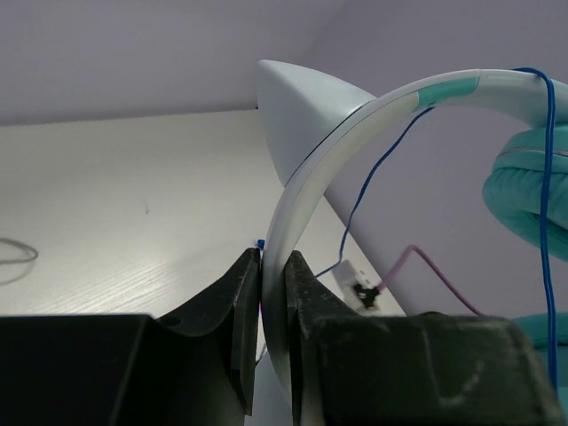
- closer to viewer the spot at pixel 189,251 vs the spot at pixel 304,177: The spot at pixel 304,177.
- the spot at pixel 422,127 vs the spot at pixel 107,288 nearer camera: The spot at pixel 107,288.
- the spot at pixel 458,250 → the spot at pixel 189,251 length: 56.8 cm.
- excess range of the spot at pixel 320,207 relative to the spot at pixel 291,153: 73.2 cm.
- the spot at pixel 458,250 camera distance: 75.7 cm.
